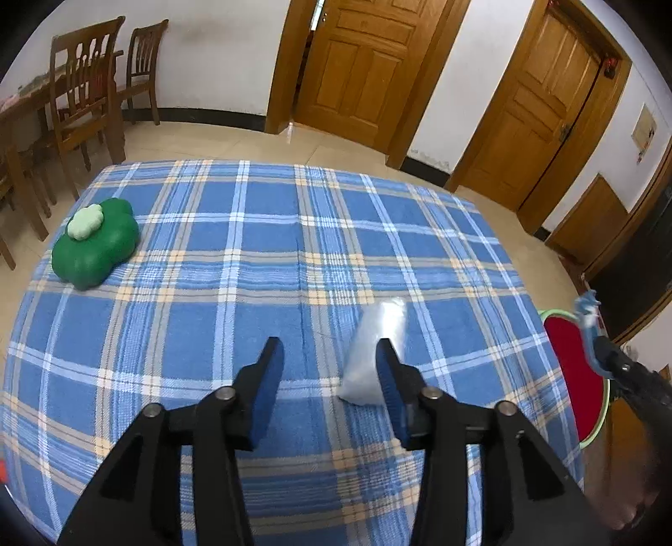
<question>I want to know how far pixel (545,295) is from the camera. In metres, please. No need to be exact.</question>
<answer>About 1.27 metres</answer>
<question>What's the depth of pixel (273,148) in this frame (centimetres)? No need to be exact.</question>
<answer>About 146 centimetres</answer>
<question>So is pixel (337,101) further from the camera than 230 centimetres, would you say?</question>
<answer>No</answer>
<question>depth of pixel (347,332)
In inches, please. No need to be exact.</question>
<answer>About 7 inches</answer>
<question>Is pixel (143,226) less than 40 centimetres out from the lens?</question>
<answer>Yes</answer>
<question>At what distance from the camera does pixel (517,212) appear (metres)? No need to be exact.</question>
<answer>About 1.90 metres</answer>
